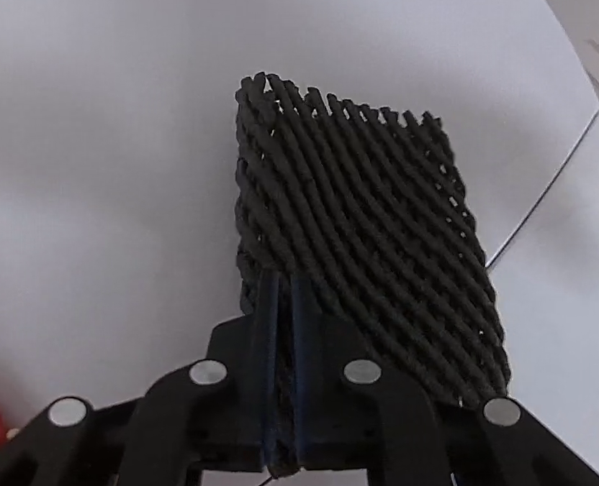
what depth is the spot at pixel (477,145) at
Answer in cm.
18.5 cm

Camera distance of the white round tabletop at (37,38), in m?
0.154 m

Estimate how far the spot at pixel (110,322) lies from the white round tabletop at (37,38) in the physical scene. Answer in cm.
13.0 cm

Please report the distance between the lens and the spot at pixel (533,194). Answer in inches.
7.3 in

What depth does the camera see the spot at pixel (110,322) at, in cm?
13.2 cm

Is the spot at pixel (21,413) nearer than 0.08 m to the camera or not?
nope

